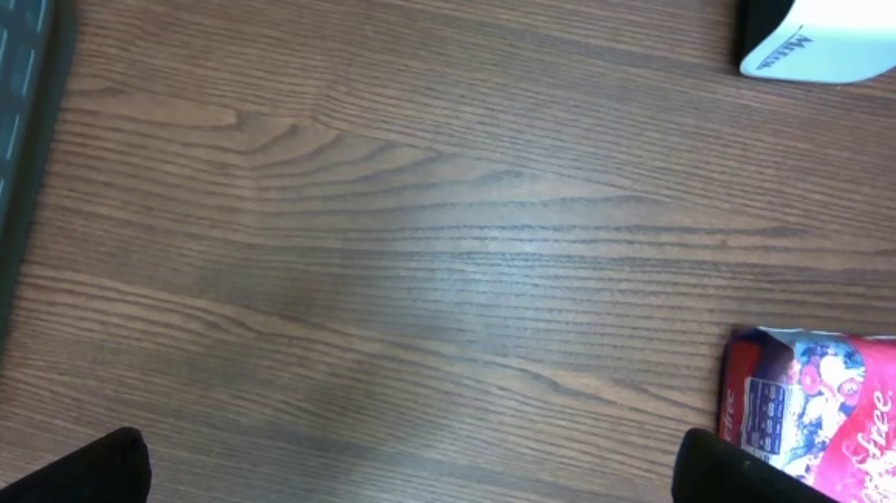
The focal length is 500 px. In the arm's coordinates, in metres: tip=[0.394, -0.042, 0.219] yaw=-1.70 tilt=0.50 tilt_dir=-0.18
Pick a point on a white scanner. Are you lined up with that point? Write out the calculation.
White scanner: at (822, 41)
Spot straight below the gripper: (390, 347)
Gap right in the picture ≈ 0.243 m
Gap up in the picture ≈ 0.178 m
Picture right, in the arm's axes = (cos(yaw), sin(yaw)) = (cos(-1.70), sin(-1.70)) = (-0.129, -0.992)
Picture up, in the arm's axes = (-sin(yaw), cos(yaw)) = (0.992, -0.129)
Move = gap right · picture right + gap up · picture up = 0.243 · (-0.129, -0.992) + 0.178 · (0.992, -0.129) = (0.145, -0.264) m
Target = tip + move = (0.394, -0.042) + (0.145, -0.264) = (0.539, -0.306) m
Distance to move = √(0.145² + (-0.264)²) = 0.301 m
Lined up (within 0.02 m)? 0.301 ≥ 0.02, so no
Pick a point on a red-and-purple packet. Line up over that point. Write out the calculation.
Red-and-purple packet: at (808, 409)
Spot straight below the gripper: (390, 347)
Gap right in the picture ≈ 0.222 m
Gap up in the picture ≈ -0.027 m
Picture right, in the arm's axes = (cos(yaw), sin(yaw)) = (cos(-1.70), sin(-1.70)) = (-0.129, -0.992)
Picture up, in the arm's axes = (-sin(yaw), cos(yaw)) = (0.992, -0.129)
Move = gap right · picture right + gap up · picture up = 0.222 · (-0.129, -0.992) + (-0.027) · (0.992, -0.129) = (-0.055, -0.217) m
Target = tip + move = (0.394, -0.042) + (-0.055, -0.217) = (0.339, -0.259) m
Distance to move = √((-0.055)² + (-0.217)²) = 0.224 m
Lined up to begin with (within 0.02 m)? 0.224 ≥ 0.02, so no
